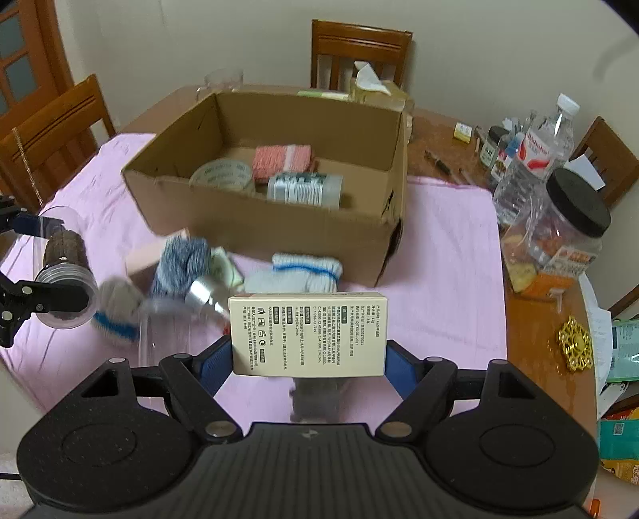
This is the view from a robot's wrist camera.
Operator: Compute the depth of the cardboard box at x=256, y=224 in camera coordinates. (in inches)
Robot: Maybe 10.5 in.
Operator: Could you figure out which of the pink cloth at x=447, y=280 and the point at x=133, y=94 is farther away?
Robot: The point at x=133, y=94.
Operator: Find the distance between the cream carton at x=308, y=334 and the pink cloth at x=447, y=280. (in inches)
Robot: It comes to 9.8 in.
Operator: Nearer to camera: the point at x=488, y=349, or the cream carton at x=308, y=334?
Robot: Should be the cream carton at x=308, y=334.
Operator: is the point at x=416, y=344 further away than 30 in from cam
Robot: Nope
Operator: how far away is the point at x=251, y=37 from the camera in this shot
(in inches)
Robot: Its depth is about 38.3 in.
